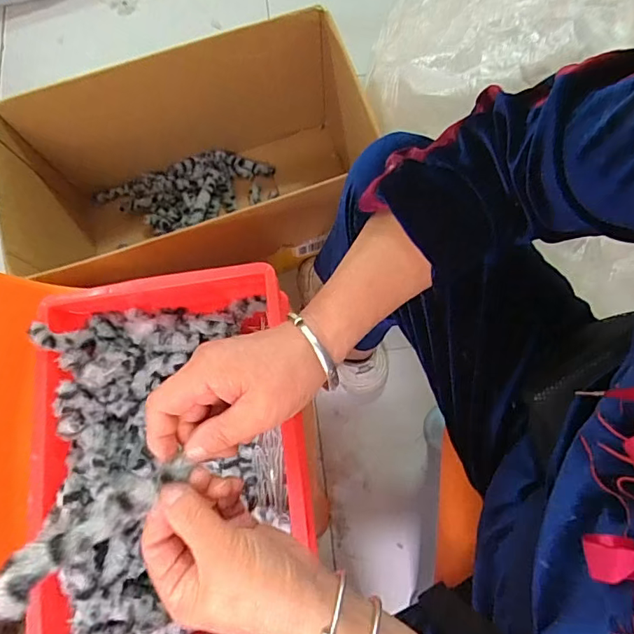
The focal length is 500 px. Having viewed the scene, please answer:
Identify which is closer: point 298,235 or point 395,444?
point 298,235

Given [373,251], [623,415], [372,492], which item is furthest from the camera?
[372,492]

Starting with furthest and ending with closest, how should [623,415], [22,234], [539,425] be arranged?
[22,234]
[539,425]
[623,415]

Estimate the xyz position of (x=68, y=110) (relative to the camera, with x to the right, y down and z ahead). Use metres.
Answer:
(-0.373, -0.311, 0.741)

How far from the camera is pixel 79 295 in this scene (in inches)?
19.85

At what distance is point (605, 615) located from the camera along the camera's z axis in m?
0.256

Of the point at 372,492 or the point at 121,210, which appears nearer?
the point at 372,492

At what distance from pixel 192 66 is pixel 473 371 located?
607 mm

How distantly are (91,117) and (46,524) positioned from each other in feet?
1.950

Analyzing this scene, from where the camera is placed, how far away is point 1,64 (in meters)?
1.018

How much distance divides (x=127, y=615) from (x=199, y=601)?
0.212 metres

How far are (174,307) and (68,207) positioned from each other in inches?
18.38

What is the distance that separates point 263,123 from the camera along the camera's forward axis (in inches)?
36.96

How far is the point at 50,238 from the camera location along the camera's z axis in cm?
77.9

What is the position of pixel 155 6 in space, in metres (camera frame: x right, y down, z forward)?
(-0.357, -0.688, 1.075)

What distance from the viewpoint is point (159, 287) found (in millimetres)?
495

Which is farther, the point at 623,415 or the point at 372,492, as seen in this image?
the point at 372,492

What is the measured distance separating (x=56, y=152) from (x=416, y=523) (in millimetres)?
847

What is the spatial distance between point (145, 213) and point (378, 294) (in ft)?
2.293

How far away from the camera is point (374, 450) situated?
0.854 metres

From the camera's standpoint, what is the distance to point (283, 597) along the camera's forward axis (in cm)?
29.4

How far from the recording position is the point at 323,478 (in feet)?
2.734

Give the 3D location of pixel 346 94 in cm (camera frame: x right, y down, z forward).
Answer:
(4.7, -35.7, 77.6)
